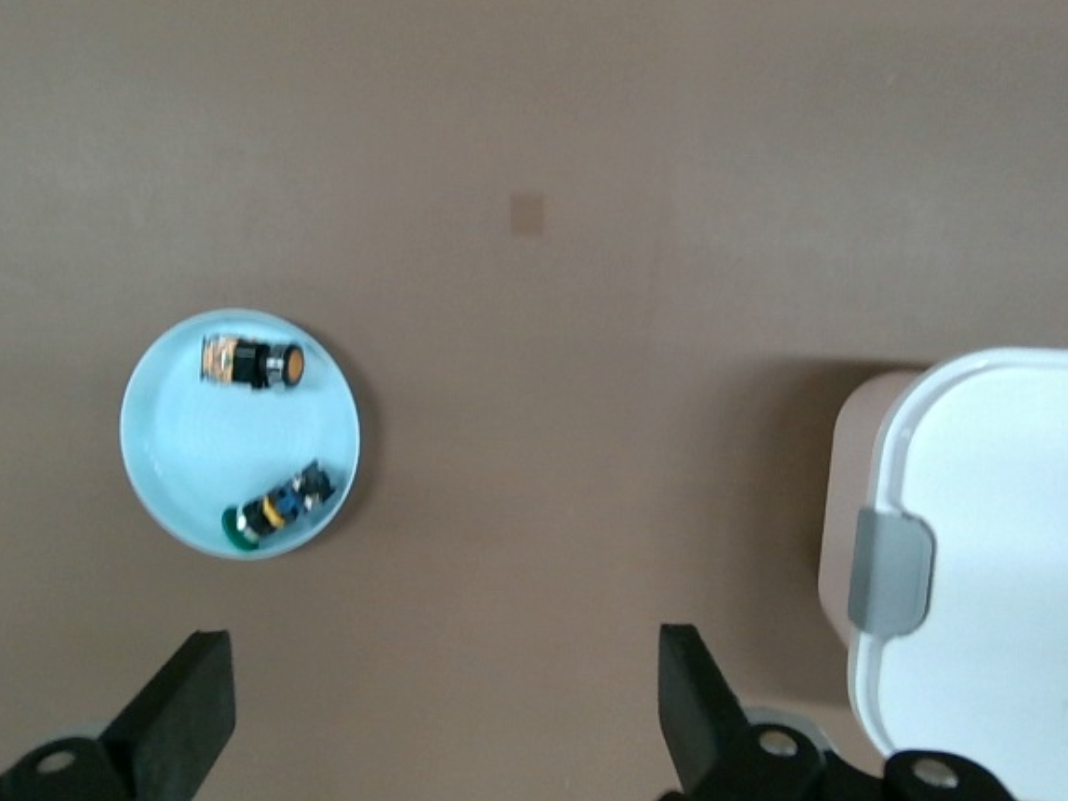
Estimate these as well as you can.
From the lens, the light blue plate is about 0.56 metres away.
The light blue plate has a width of 0.19 metres.
